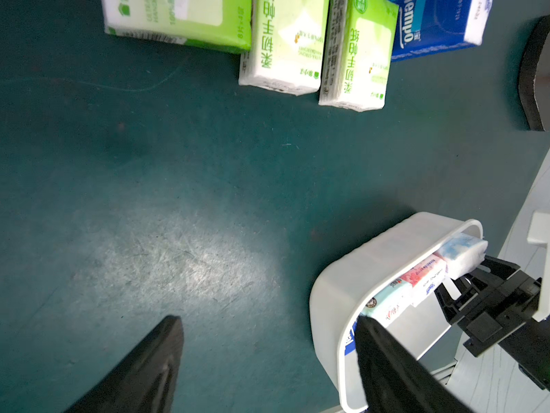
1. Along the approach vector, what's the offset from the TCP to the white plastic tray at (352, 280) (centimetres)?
10.3 cm ahead.
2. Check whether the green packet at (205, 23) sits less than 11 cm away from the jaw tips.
no
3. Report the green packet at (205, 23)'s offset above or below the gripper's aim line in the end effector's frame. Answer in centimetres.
The TCP, moving up or down in gripper coordinates to center on the green packet at (205, 23), needs to go 11.0 cm up.
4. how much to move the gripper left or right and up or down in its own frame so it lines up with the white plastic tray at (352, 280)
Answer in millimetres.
It's 79 mm to the right and 75 mm down in the gripper's frame.
